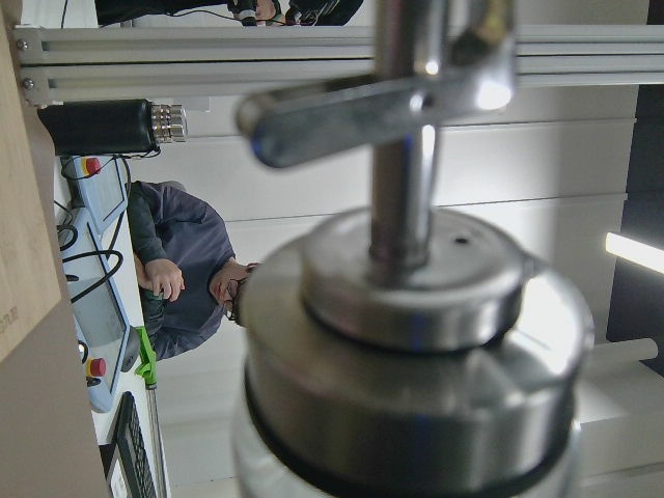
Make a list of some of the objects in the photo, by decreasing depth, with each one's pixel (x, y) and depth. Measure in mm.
green grabber tool: [147, 369]; 1174 mm
black keyboard: [130, 441]; 932 mm
black thermos bottle: [123, 126]; 601 mm
metal and glass dispenser: [399, 347]; 156 mm

